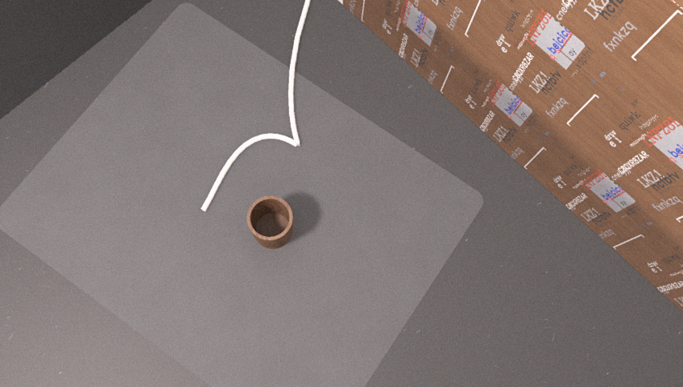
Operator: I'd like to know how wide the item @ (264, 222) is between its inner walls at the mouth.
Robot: 45 millimeters
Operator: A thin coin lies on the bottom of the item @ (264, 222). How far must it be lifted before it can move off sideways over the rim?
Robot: 58 millimeters
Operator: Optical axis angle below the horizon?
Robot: 74 degrees
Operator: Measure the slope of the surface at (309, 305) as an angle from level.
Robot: 0 degrees
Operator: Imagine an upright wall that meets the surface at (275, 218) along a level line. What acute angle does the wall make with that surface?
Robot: 90 degrees
